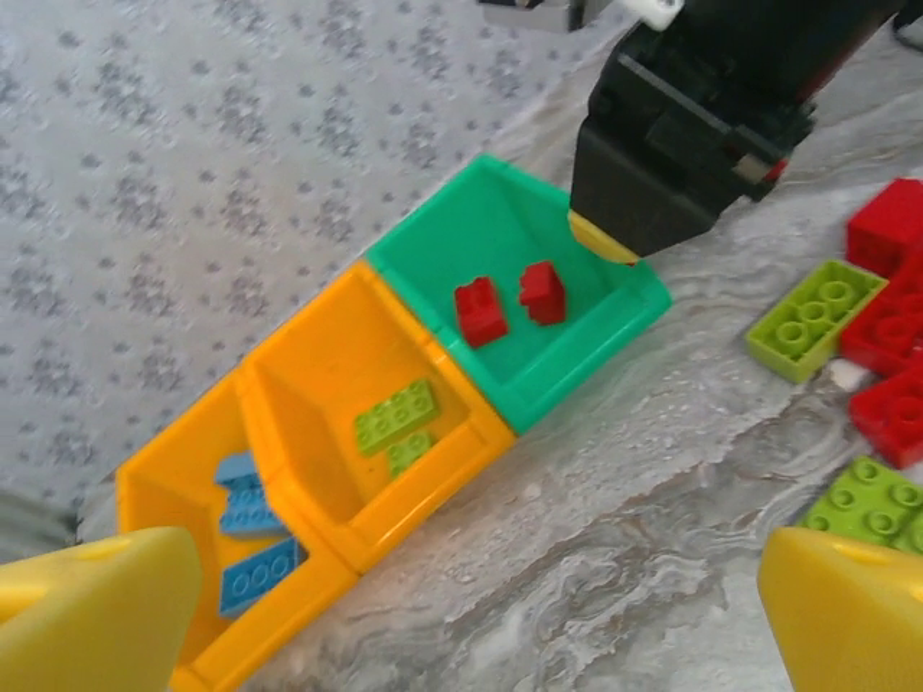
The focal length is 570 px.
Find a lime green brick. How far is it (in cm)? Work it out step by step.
Location: (796, 338)
Endpoints: (767, 367), (863, 271)
Apparent size = √((863 − 767)² + (367 − 271)²) = 136 px
Actual size ≈ 6.8 cm
Depth = focal length × actual size / apparent size = 570 × 6.8 / 136 = 28.5 cm
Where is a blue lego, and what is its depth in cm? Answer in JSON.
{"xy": [248, 580], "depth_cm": 36.5}
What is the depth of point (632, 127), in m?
0.202
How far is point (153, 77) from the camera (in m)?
0.444
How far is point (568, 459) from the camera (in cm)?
33.4
